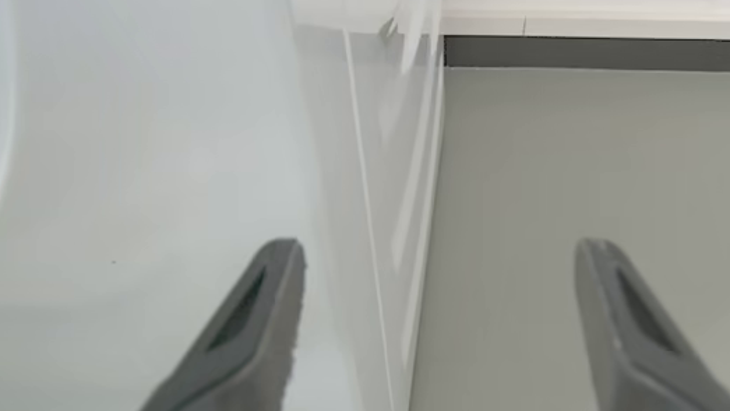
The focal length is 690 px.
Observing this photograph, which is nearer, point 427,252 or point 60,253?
point 60,253

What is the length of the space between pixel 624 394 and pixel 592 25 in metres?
0.767

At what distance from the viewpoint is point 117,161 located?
0.739 feet

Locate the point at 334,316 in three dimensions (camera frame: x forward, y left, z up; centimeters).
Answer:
(26.9, 1.2, -4.3)

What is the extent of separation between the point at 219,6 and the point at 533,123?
2.057ft

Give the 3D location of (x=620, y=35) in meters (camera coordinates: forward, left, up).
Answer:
(0.782, -0.296, 0.199)

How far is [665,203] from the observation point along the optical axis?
0.654 m

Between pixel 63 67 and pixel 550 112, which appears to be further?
pixel 550 112

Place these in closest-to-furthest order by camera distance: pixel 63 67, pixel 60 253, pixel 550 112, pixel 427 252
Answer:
1. pixel 63 67
2. pixel 60 253
3. pixel 427 252
4. pixel 550 112

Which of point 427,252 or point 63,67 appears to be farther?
point 427,252

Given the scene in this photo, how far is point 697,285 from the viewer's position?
1.906ft

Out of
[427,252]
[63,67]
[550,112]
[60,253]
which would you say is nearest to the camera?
[63,67]

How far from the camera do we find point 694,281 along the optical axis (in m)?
0.583

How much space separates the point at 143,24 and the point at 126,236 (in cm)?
9.0

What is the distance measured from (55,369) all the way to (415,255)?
0.264 meters

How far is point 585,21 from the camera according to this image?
77.9 centimetres

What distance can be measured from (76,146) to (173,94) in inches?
1.67

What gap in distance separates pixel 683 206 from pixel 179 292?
53.7cm

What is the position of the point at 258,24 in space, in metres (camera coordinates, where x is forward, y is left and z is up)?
(0.182, 0.027, 0.047)

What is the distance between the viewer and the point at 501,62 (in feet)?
2.769

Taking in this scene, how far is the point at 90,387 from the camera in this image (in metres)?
0.338

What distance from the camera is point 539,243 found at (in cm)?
63.5

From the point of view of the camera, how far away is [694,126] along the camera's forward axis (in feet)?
2.392
